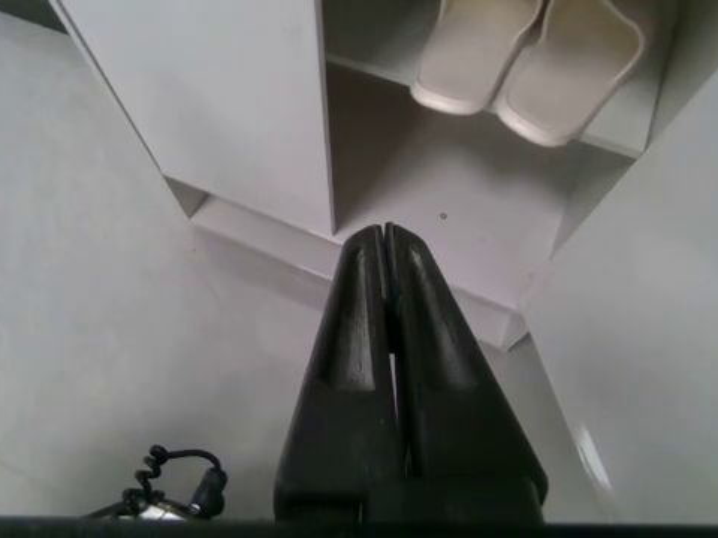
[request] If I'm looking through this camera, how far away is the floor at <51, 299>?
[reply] Roughly 30.5 inches
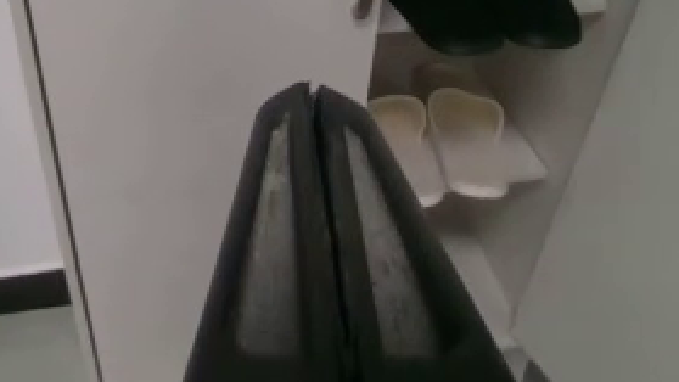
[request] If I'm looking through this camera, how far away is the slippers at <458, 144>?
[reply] Roughly 33.6 inches
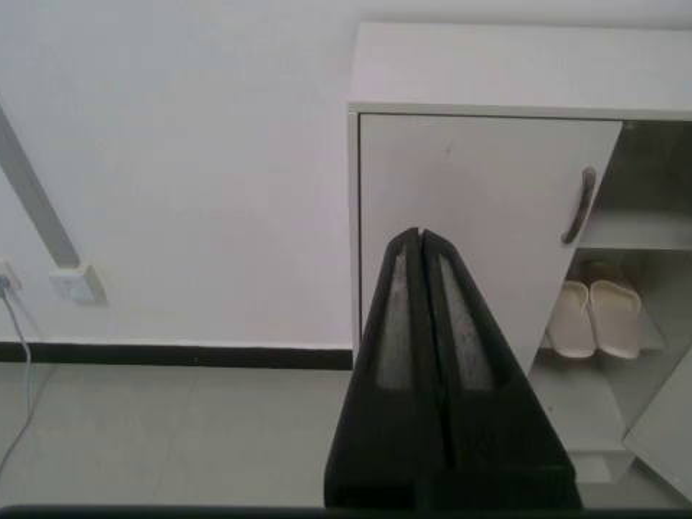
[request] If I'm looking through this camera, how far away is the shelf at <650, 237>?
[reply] Roughly 23.4 inches
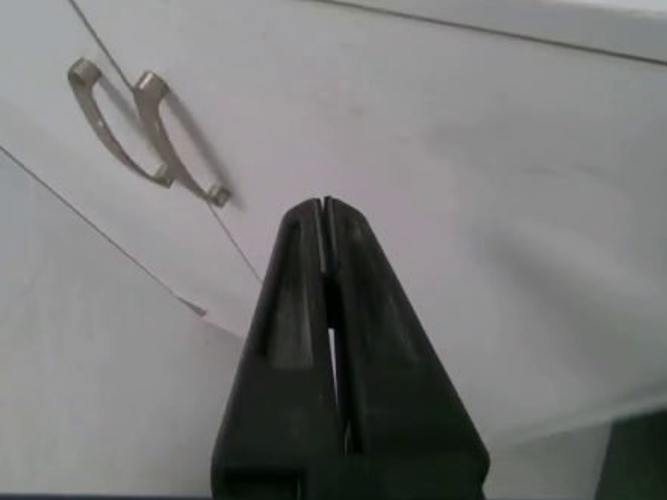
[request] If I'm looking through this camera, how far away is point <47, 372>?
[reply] Roughly 37.3 inches
